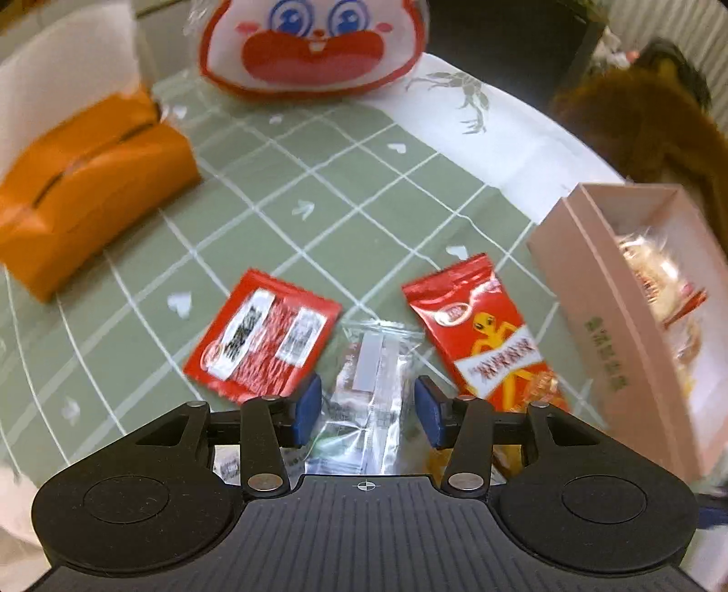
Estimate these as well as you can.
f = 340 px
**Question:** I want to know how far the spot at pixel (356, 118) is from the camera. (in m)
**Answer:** 0.263

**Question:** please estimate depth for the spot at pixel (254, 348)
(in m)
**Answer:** 0.167

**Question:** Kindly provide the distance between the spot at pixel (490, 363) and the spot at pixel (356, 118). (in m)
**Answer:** 0.224

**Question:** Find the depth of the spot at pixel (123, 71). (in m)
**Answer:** 0.137

